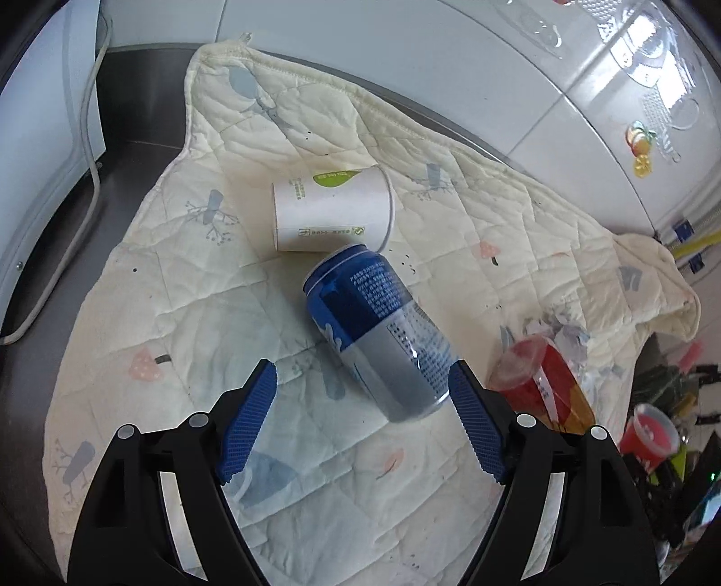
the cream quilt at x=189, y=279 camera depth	17.1 centimeters
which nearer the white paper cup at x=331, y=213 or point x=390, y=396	point x=390, y=396
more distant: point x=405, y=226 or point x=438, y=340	point x=405, y=226
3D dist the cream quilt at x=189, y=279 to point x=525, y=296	35.6 centimeters
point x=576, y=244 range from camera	29.4 centimeters
